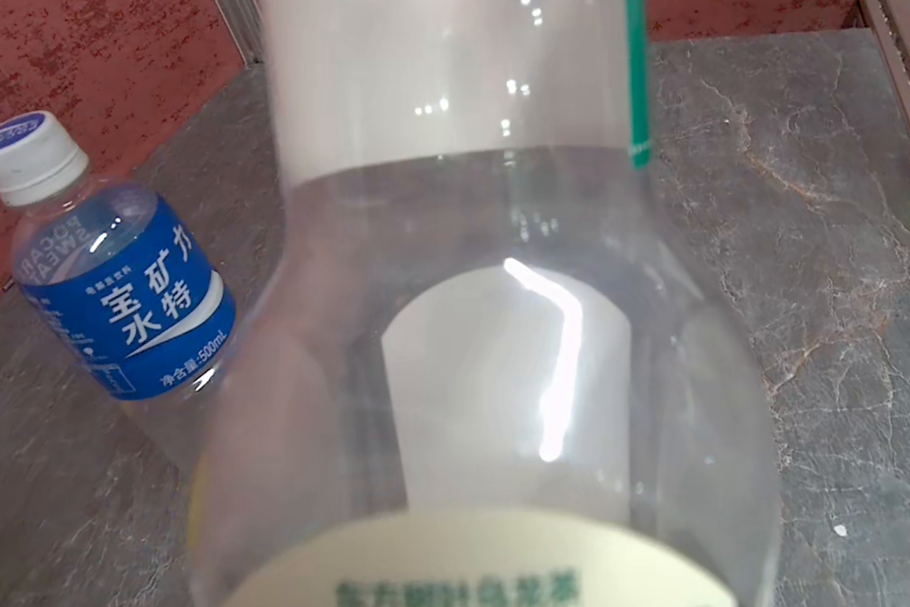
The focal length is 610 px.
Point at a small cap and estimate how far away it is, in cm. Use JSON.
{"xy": [27, 155], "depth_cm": 22.2}
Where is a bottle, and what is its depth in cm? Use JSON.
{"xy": [117, 276], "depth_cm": 24.2}
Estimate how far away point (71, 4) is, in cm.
60.9
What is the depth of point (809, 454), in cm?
29.5
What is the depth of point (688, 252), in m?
0.405
